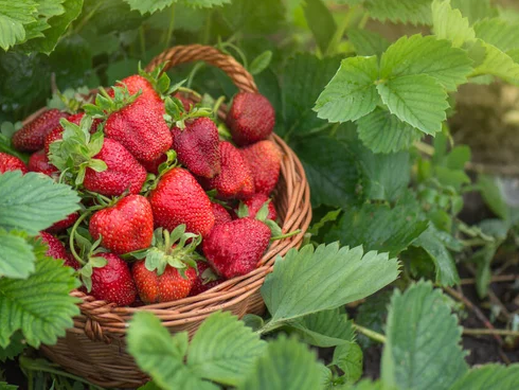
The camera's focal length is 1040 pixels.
How far is the wicker basket at [181, 315] from where the picture was taken, in centimeters? Number only. Answer: 62.3
Which has more distance from the camera: pixel [511, 176] or pixel [376, 99]? Answer: pixel [511, 176]
I want to know how far the green leaf at [323, 280] is from the basket handle at [209, 58]. [centimeters] Number only. Answer: 19.2
Depth reading at the pile of strawberry at [154, 188], in centimeters? Number only. Answer: 67.0
please estimate depth for the basket handle at [209, 58]
[centimeters] Number only. Answer: 75.0
How far off is the ripe strawberry at [181, 202] from the wicker basket at [181, 315], in centimeters? Number only. Answer: 7.5
How far off is the ripe strawberry at [181, 202] from whoever took this picture, in centimeters? Number only. Answer: 65.7
